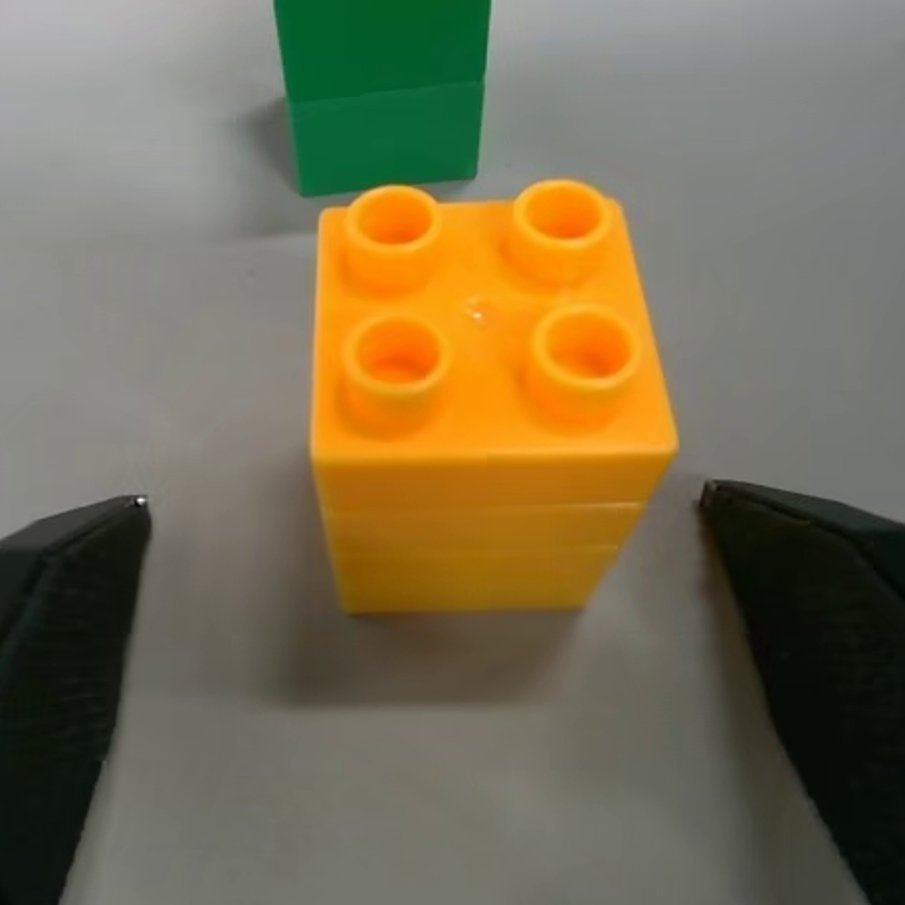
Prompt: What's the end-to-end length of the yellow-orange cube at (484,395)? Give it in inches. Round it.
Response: 2in

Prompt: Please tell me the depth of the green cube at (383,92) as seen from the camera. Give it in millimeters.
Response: 114mm

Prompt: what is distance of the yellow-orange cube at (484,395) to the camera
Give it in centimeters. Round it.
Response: 7cm

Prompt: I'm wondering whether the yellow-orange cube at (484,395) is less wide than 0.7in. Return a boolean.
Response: false

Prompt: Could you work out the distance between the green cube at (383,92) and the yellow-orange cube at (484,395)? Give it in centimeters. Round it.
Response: 7cm

